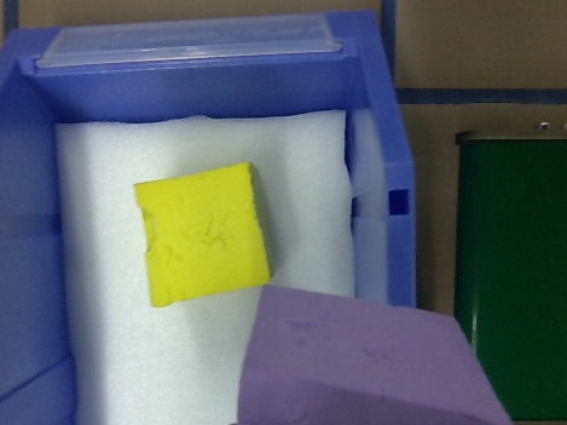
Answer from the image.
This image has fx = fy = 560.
the yellow block located at 201,224, width 0.054 m
For this image, determine the depth of the purple foam block located at 374,420. 0.120 m
